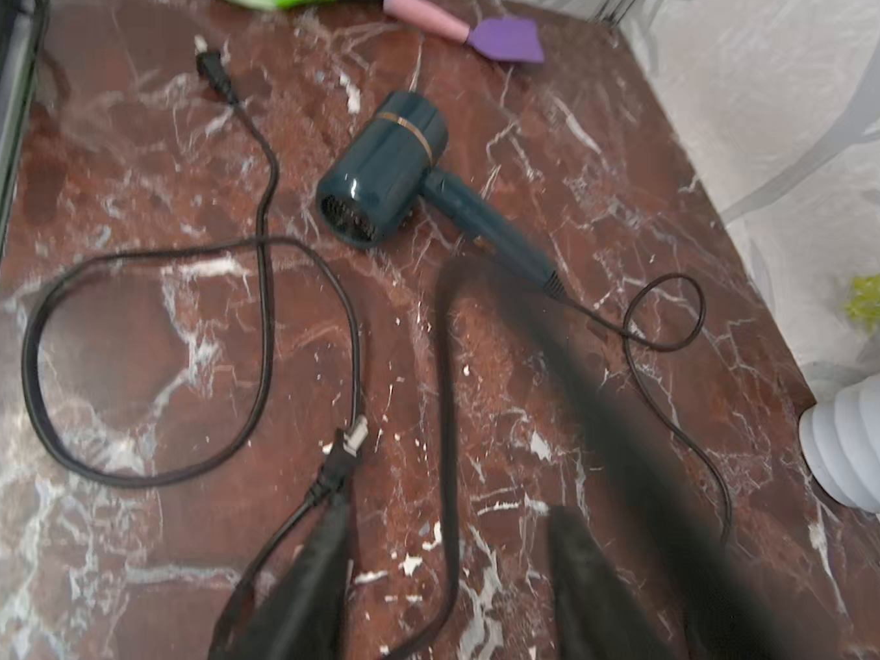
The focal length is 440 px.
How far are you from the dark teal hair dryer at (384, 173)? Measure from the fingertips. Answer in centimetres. Approximately 26.1cm
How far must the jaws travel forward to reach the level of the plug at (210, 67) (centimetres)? Approximately 32.1cm
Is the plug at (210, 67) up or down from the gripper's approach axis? Up
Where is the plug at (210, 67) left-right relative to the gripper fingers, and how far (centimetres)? 19.3cm left
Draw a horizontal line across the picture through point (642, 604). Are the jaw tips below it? No
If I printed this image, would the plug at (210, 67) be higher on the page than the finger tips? Yes
